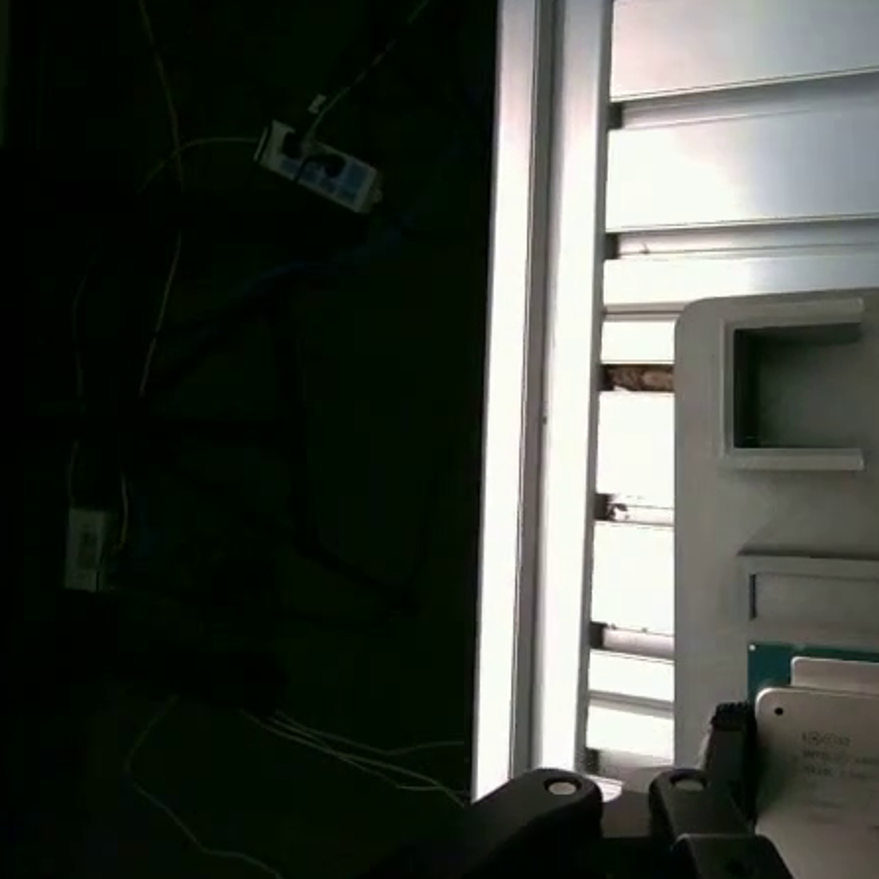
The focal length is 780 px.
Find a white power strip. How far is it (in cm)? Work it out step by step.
Location: (323, 168)
Edge pixels: (309, 190), (330, 148)
Size in the image = √((330 − 309)² + (190 − 148)²) = 47 px
Real size ≈ 6.8 cm
Distance from the camera = focal length × real size ÷ size in the image = 780 × 6.8 ÷ 47 = 112.9 cm
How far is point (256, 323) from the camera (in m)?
1.18
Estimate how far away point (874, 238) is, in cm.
20.2
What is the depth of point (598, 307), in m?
0.23
